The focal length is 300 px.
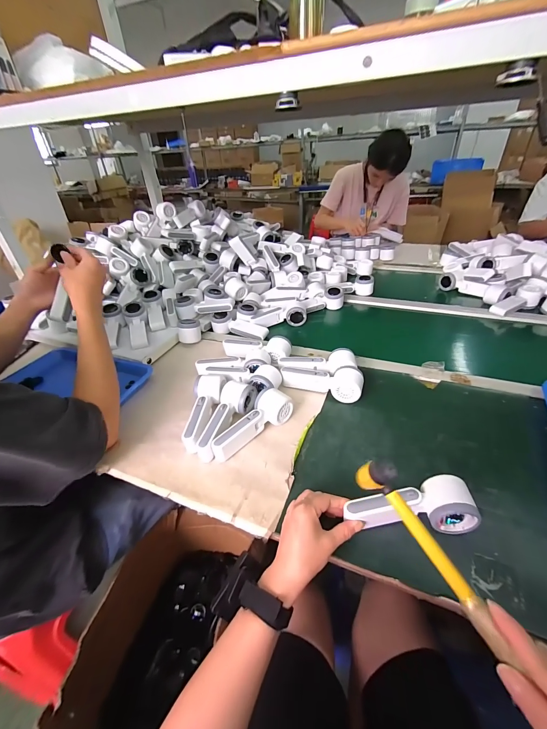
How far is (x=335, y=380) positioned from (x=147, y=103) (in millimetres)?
690

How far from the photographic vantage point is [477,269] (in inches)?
38.18

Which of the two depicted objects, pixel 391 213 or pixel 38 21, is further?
pixel 391 213

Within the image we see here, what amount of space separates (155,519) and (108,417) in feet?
1.00

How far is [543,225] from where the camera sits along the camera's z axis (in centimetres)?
137.9

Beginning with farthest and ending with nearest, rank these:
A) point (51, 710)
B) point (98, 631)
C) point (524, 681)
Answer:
point (98, 631) → point (51, 710) → point (524, 681)

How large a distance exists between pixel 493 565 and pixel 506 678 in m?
0.17

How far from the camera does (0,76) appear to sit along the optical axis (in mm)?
816

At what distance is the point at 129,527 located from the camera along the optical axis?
634mm

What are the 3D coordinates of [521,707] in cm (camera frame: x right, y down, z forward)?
(18.0, 24.8, 21.8)

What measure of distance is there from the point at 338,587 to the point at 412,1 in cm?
143.5

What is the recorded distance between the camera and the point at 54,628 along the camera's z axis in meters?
0.61

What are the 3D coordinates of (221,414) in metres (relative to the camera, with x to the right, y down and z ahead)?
(-0.093, 0.089, 0.539)

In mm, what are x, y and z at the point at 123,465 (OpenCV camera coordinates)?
(-256, 173, 516)

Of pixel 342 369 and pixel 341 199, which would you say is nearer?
pixel 342 369

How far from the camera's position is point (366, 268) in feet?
3.75

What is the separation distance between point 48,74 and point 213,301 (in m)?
0.85

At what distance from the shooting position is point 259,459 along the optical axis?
0.51 m

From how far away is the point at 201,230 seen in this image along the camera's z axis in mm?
1062

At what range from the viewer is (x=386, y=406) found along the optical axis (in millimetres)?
584

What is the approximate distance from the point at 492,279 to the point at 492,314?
19.8 cm

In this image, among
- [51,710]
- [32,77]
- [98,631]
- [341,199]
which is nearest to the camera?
[51,710]

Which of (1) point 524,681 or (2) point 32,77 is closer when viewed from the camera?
(1) point 524,681
